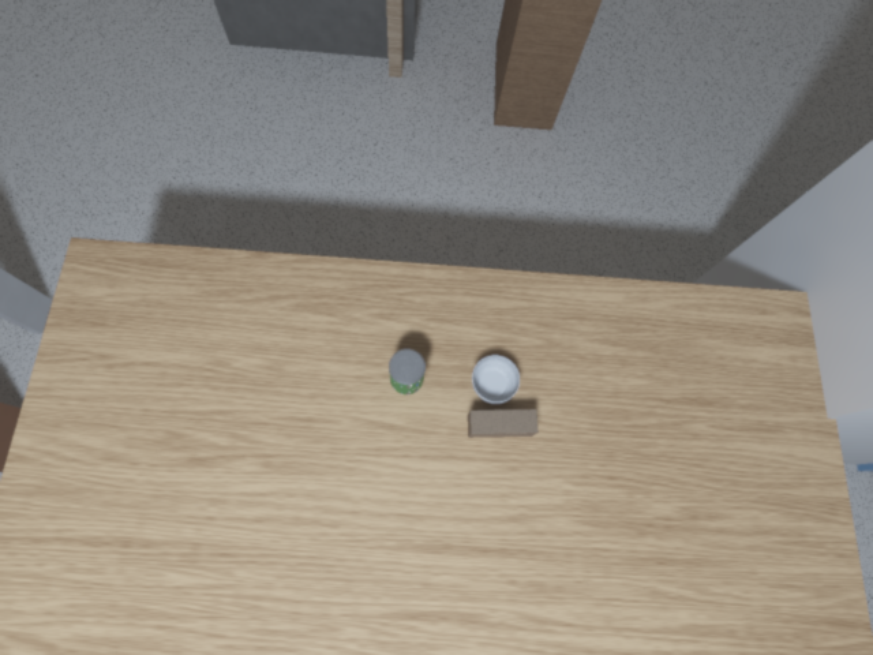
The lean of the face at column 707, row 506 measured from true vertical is 90°.
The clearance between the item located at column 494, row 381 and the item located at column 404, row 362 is 10.0 cm.
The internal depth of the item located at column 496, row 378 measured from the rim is 4.5 cm.
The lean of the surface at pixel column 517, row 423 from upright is 90°.
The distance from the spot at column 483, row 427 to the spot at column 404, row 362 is 20.8 cm.
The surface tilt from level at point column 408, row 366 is 0°.
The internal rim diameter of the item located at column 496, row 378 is 9.8 cm.
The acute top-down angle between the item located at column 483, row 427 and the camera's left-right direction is 2°.
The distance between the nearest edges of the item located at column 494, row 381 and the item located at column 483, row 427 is 1.8 cm.
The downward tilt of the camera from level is 72°.
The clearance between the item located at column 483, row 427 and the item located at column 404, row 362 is 11.5 cm.
